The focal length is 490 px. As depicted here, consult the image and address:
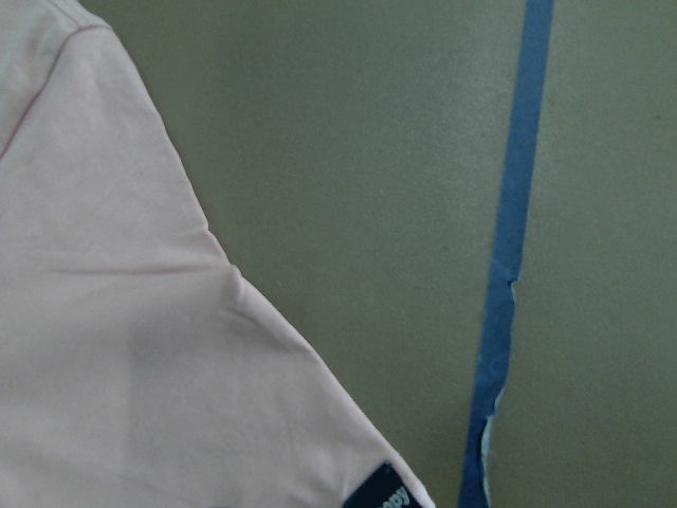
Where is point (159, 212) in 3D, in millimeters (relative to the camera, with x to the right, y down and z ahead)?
(-66, -15, 179)

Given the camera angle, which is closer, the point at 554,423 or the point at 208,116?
the point at 554,423

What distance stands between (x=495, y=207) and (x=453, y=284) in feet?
0.103

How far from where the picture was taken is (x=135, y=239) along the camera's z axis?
0.580 feet

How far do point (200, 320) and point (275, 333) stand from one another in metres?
0.027

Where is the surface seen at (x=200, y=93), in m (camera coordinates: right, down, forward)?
(-0.054, -0.061, 0.188)

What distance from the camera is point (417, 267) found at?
16.9 cm

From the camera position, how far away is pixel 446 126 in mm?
179

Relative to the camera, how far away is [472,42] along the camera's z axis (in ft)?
0.611

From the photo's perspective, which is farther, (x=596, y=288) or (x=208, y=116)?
(x=208, y=116)

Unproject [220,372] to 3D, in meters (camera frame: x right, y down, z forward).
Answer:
(-0.040, 0.040, 0.165)

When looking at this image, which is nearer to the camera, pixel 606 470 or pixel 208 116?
pixel 606 470

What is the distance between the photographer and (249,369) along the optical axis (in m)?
0.164

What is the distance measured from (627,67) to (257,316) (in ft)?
0.534

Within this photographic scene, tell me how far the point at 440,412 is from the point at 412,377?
1.4 cm

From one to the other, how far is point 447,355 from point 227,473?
81 millimetres

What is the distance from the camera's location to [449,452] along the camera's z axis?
0.510 feet

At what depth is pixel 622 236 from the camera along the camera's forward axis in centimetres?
16.7

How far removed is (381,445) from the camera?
15.7cm

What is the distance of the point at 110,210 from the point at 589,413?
0.586 ft

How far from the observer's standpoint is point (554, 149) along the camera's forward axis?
17.5 centimetres
